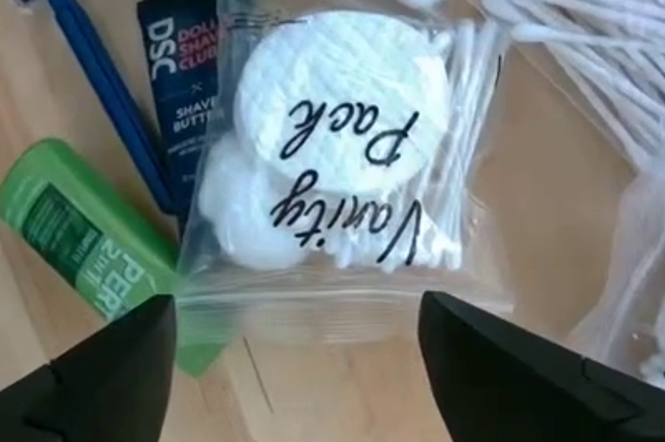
Operator: Starting a slow upward pan at the bottom of the picture, which would a viewer see before the other: the black tube seen at (182, 37) or the packet marked Vanity Pack seen at (344, 152)?
Robot: The packet marked Vanity Pack.
Operator: Which way would you flick the black tube seen at (182, 37), right or left from the camera's view, to widen its gap to the packet marked Vanity Pack seen at (344, 152)?
Robot: Left.
Operator: Seen by the camera, which item is not farther left, the packet marked Vanity Pack seen at (344, 152) or the black tube seen at (182, 37)?
Robot: The packet marked Vanity Pack.
